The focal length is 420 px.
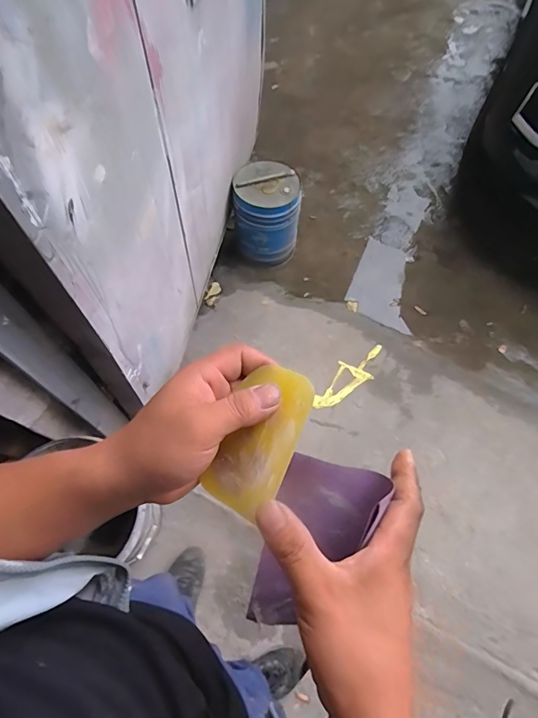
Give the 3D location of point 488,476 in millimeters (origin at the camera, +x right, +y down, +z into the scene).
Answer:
(741, 397, 1421)

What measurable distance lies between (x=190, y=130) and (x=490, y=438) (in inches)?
54.50

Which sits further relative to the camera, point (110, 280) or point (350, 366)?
point (350, 366)

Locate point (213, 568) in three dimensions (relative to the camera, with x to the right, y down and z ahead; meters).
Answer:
(-0.152, 0.570, 1.143)

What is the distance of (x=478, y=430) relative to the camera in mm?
1513

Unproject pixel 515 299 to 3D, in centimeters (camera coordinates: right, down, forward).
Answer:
(107.4, -25.8, 182.7)

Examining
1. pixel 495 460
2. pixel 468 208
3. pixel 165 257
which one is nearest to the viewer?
pixel 165 257

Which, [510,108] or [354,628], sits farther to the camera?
[510,108]

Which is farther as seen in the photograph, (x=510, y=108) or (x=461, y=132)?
(x=461, y=132)

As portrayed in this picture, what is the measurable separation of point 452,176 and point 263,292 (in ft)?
3.998

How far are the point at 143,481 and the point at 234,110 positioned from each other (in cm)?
149.4

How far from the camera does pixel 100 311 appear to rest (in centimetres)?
73.3

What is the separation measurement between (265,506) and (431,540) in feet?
4.264

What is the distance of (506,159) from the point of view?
1725 millimetres

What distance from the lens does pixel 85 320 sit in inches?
27.95

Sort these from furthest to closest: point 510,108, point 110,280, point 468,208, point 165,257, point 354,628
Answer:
point 468,208 > point 510,108 > point 165,257 > point 110,280 > point 354,628

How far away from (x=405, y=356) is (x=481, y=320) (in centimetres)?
40.1

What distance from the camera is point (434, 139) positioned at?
2218 mm

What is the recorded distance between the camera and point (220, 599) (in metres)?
1.130

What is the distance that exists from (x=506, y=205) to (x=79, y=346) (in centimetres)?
184.6

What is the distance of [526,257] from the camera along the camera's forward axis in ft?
6.052

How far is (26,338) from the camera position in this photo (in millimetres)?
707

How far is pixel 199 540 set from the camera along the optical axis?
119.5 centimetres
